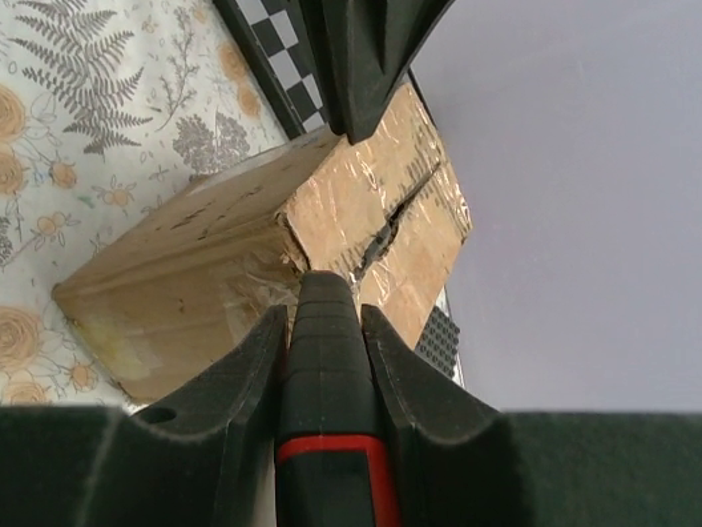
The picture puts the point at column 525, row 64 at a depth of 736 millimeters.
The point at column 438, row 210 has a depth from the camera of 329 millimeters.
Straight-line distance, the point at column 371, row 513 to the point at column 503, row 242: 738 millimeters.
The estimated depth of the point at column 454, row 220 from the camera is 344 millimeters.
